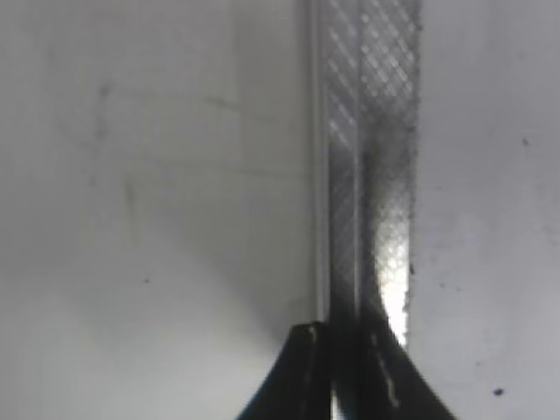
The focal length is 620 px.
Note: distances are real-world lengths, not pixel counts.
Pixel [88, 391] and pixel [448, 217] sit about 83 mm from each other.
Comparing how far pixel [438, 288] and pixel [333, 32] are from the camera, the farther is pixel [438, 288].
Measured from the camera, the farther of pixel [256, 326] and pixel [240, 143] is pixel [256, 326].
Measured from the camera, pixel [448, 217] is 118 mm away.
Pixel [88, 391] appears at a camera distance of 135 mm.
